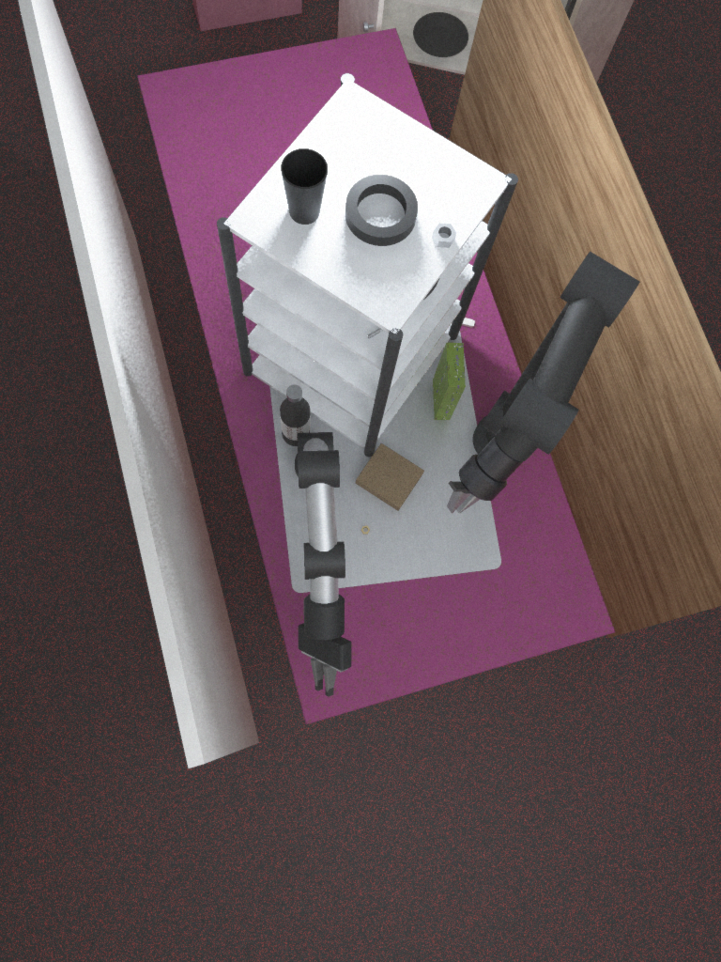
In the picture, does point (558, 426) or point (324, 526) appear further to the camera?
point (324, 526)

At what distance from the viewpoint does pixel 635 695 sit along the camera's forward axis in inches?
92.09

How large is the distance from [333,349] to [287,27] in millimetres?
1925

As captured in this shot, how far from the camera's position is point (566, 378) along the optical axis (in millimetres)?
1285

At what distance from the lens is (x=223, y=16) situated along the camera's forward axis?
2.844 metres

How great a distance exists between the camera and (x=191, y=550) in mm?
1683

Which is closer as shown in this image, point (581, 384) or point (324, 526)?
point (324, 526)

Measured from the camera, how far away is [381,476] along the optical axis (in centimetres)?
174.3

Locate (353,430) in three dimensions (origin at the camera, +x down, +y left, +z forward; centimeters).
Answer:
(-10.7, 1.5, 178.7)

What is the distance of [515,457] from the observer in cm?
132.2

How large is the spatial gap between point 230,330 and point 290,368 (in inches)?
10.08

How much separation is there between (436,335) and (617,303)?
0.493 m

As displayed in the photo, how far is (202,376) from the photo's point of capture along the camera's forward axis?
2.525 meters

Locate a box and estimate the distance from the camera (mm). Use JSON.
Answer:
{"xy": [390, 476], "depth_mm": 1744}

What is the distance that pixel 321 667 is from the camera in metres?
1.509

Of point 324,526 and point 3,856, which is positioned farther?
point 3,856

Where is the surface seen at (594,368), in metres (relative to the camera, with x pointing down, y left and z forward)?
(-0.272, -0.569, 2.029)

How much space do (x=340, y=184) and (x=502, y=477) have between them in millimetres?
531
